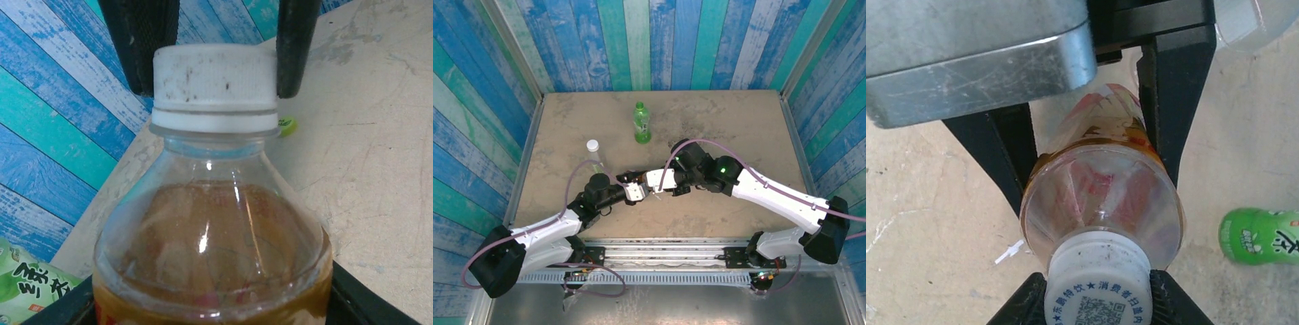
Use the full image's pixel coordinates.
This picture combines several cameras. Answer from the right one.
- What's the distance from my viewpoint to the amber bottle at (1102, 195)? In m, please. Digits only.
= 0.111
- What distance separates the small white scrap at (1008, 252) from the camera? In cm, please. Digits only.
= 28.2
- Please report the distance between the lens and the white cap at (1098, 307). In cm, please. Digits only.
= 8.5
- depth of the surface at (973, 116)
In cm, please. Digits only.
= 11.6
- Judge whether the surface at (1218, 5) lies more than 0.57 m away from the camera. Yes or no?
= No
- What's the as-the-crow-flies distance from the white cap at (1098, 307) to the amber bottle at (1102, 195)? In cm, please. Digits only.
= 3.7
